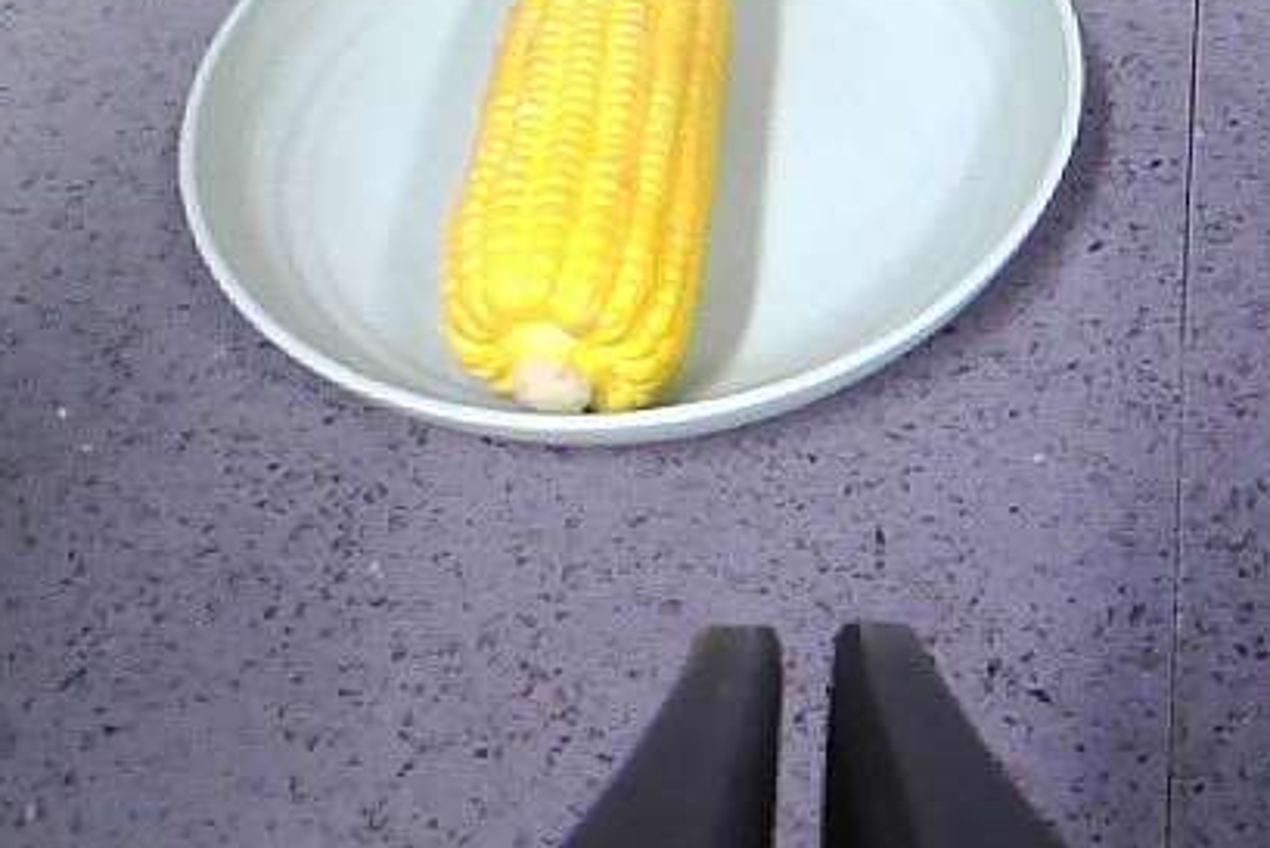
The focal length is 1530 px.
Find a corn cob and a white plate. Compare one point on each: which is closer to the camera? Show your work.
Corn cob: pixel (579, 218), depth ≈ 28.3 cm
White plate: pixel (905, 79), depth ≈ 36.5 cm
Comparison: 28.3 < 36.5
Closer: corn cob
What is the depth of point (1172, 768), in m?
0.262
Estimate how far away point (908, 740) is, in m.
0.096
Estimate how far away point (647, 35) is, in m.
0.314
